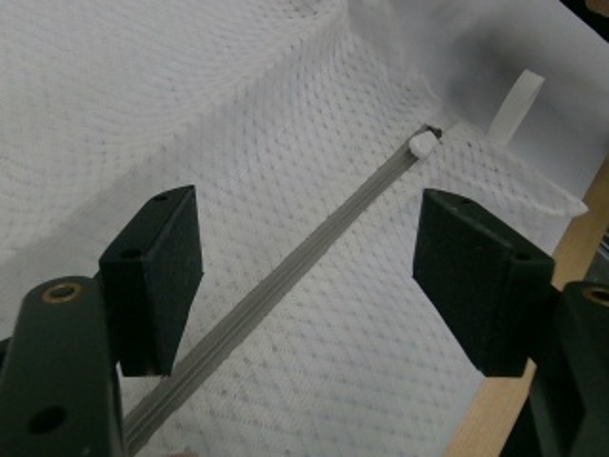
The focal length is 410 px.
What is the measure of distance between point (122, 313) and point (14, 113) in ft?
0.421

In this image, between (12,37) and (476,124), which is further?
(476,124)

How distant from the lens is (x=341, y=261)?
0.584 ft

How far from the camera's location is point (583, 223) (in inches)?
10.20

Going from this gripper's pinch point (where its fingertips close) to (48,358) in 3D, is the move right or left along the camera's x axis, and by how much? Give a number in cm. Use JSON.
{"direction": "left", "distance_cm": 3.9}

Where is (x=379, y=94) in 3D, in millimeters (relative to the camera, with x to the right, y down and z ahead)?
(40, -73, 226)

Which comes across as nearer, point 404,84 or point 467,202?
point 467,202

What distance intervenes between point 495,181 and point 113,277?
0.195 m

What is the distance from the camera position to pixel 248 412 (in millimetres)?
142

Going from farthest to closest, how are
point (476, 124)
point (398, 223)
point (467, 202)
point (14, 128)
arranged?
point (476, 124), point (398, 223), point (14, 128), point (467, 202)

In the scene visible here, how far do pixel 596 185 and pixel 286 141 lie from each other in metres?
0.217

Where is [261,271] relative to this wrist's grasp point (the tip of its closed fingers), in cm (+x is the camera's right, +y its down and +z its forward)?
(-2.1, 1.5, 5.2)

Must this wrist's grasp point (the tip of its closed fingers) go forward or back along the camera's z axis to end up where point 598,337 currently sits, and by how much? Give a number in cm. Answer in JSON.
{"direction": "back", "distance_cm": 4.7}

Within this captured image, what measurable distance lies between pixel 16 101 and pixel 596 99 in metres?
0.354

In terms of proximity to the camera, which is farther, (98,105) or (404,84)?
(404,84)

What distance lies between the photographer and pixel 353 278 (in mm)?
177

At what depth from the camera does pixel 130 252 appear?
3.04 inches

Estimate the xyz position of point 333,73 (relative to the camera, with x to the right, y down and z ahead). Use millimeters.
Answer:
(15, -82, 219)

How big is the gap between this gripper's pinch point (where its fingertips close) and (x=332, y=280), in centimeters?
6.5

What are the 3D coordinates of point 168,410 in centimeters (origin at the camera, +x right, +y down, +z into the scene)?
(-4.5, 6.0, 13.4)

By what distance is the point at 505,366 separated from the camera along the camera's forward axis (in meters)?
0.086

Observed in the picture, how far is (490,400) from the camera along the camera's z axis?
18.1 cm

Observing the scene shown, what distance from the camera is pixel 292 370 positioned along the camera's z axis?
15.3 centimetres

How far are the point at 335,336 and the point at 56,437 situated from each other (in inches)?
5.01

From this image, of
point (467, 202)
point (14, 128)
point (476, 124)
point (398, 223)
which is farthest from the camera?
point (476, 124)

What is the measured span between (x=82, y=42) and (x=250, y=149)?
9.0 centimetres

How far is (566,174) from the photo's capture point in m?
0.255
